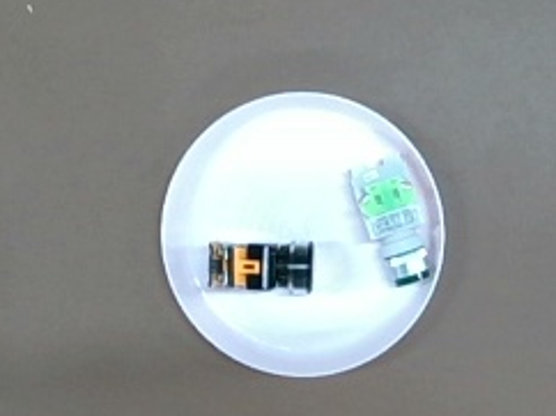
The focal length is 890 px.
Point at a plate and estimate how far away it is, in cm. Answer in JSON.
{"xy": [265, 175], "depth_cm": 58.8}
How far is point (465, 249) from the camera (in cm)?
59.0
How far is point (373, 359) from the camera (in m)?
0.603
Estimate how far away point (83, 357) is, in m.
0.610
